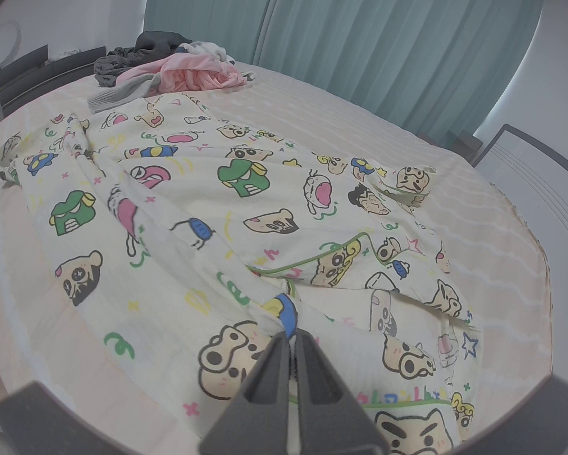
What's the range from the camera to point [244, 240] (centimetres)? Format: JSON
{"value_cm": 14.2}
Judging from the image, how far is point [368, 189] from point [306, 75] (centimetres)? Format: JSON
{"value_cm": 144.0}
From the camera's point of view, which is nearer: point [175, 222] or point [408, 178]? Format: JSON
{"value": "point [175, 222]"}
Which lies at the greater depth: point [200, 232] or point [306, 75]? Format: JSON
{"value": "point [306, 75]"}
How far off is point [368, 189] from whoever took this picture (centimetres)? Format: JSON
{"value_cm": 22.9}
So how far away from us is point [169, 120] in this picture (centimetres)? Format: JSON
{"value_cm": 22.8}
